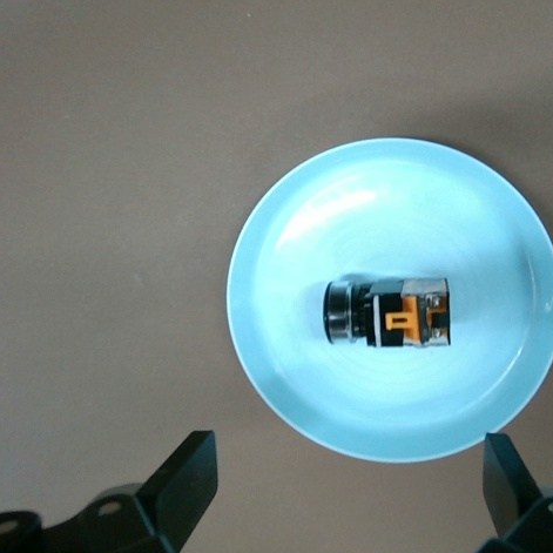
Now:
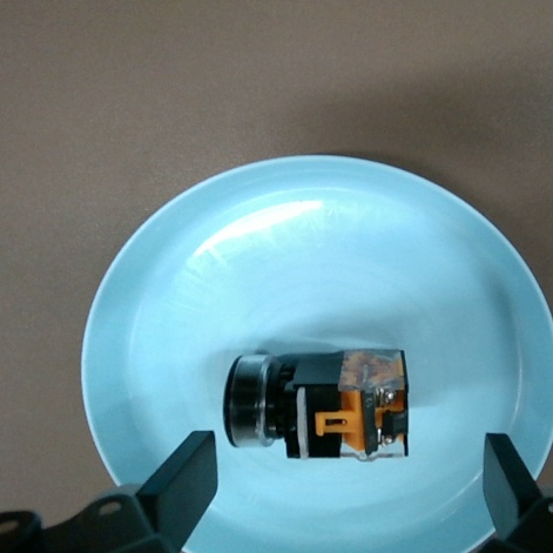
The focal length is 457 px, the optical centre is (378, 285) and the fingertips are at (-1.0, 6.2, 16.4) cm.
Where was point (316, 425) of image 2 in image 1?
[386, 322]
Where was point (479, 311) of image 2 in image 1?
[505, 256]
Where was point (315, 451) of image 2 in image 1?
[386, 342]
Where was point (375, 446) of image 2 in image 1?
[427, 338]
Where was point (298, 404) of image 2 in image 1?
[374, 307]
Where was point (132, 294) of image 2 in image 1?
[258, 242]
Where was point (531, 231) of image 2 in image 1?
out of view
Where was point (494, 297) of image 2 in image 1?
[517, 246]
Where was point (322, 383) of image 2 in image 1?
[389, 293]
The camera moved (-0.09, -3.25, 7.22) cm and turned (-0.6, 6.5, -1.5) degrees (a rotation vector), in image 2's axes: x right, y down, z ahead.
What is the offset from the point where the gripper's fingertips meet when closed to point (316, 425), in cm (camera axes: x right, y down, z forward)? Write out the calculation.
Match in image 1: (386, 322)
Lens distortion: small
With the camera's turn undone = (386, 322) rotated by (0.6, -6.5, 1.5) degrees = (333, 317)
Parallax in y = 317 - 425 = -108 px
Pixels from centre = 317 - 285 = 32 px
Depth = (focal length * move down - pixels from centre * move ahead) / parallax = (457 * (-3.25) - 32 * 7.22) / (-108) = (-1485.25 - 231.04) / (-108) = -1716.29 / (-108) = 15.9 cm
Right of the camera = (x - centre x) * depth / focal length = (316 - 378) * 15.9 / 457 = -2.2 cm
Down from the camera = (y - centre y) * depth / focal length = (425 - 285) * 15.9 / 457 = 4.9 cm
From the fingertips = (right, down, depth) - fingertips = (-2.2, 4.9, 15.9) - (-1.0, 6.2, 16.4) = (-1.2, -1.3, -0.5) cm
Would the fingertips close on that exact spot? maybe
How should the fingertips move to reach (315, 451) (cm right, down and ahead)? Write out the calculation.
Match in image 1: (386, 342)
Lens distortion: small
With the camera's turn undone = (386, 342) rotated by (0.6, -6.5, 1.5) degrees = (333, 337)
Parallax in y = 337 - 451 = -114 px
Pixels from centre = 337 - 285 = 52 px
Depth = (focal length * move down - pixels from centre * move ahead) / parallax = (457 * (-3.25) - 52 * 7.22) / (-114) = (-1485.25 - 375.44) / (-114) = -1860.69 / (-114) = 16.3 cm
Right of the camera = (x - centre x) * depth / focal length = (315 - 378) * 16.3 / 457 = -2.2 cm
Down from the camera = (y - centre y) * depth / focal length = (451 - 285) * 16.3 / 457 = 5.9 cm
From the fingertips = (right, down, depth) - fingertips = (-2.2, 5.9, 16.3) - (-1.0, 6.2, 16.4) = (-1.2, -0.3, -0.1) cm
Would the fingertips close on that exact spot? yes
